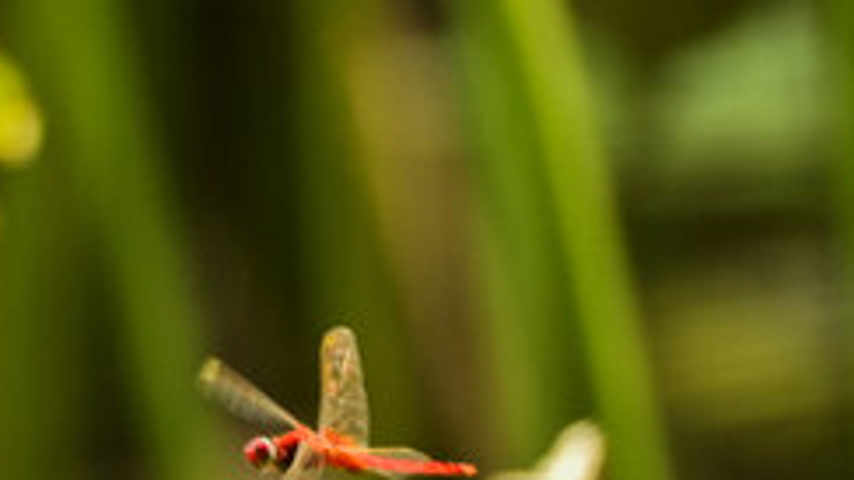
### What's the camera's distance to the dragonfly? No need to be exact. Spell it out.
seven hundred five millimetres

